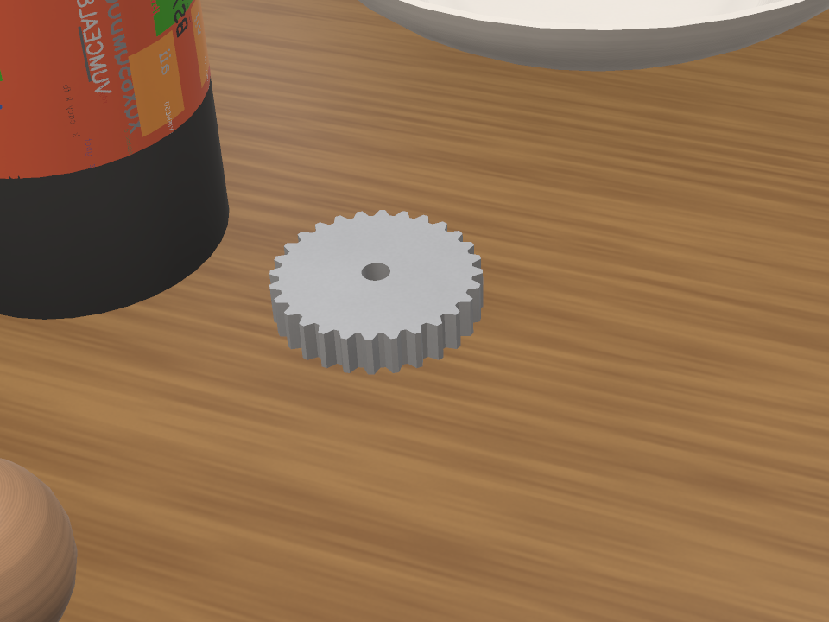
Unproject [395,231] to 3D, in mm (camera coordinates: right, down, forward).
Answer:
(-5, -19, 372)

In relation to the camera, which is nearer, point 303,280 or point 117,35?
point 117,35

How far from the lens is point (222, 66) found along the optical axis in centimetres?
45.7

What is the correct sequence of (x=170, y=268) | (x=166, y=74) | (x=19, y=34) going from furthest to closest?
(x=170, y=268), (x=166, y=74), (x=19, y=34)

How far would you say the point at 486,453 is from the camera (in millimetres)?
326

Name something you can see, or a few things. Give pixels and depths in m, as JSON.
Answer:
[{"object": "gear", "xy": [376, 291], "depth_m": 0.354}]

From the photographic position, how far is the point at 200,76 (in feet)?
1.19

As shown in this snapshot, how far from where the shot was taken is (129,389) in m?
0.35

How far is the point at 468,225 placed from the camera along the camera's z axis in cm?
39.0

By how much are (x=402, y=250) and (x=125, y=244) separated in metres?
0.06

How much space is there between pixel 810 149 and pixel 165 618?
21.6cm

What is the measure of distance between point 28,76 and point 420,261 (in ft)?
0.32

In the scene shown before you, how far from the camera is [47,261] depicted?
0.36 m

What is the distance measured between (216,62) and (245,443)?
0.540 ft

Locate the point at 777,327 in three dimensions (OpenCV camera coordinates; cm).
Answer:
(8.3, 0.4, 35.4)

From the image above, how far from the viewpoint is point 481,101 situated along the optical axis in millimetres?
436

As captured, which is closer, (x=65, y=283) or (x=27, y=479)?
(x=27, y=479)

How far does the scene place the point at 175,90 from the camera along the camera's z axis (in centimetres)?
35.1
